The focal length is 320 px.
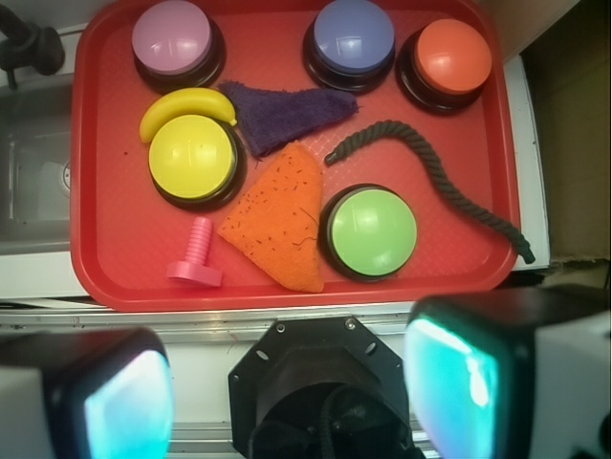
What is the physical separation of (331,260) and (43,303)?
0.276 meters

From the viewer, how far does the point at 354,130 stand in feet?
0.969

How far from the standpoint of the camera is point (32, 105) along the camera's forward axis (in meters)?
0.295

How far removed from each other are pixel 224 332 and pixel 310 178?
157 mm

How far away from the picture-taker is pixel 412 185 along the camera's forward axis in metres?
0.294

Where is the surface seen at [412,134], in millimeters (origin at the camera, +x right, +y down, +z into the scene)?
(113, -92, 288)

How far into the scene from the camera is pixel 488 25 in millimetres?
279

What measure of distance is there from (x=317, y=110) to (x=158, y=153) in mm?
144

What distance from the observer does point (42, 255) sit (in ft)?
0.943

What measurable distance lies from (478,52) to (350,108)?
0.124 m

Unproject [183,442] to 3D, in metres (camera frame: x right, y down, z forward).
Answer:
(-0.098, 0.191, 0.277)

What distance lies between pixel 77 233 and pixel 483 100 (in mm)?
406

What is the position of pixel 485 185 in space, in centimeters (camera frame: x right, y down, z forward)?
(19.0, -4.8, 29.9)

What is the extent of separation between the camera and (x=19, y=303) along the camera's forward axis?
0.286 m

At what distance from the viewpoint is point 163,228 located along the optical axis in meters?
0.288

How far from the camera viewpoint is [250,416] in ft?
0.849

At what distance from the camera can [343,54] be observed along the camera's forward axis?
266 millimetres

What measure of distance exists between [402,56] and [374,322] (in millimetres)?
248
